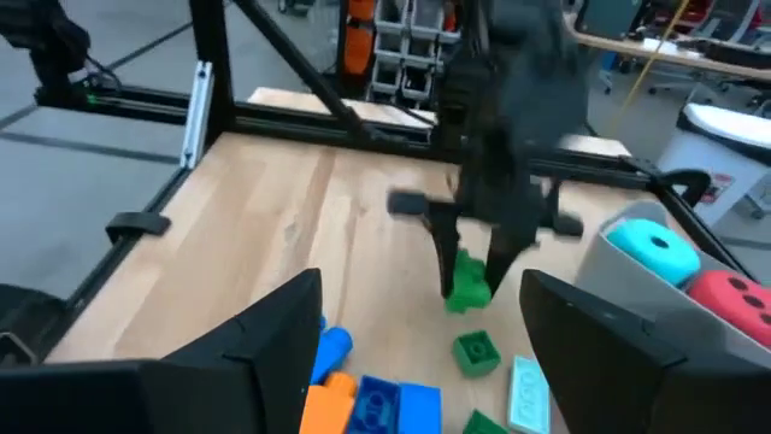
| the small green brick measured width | 4 centimeters |
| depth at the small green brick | 36 centimeters |
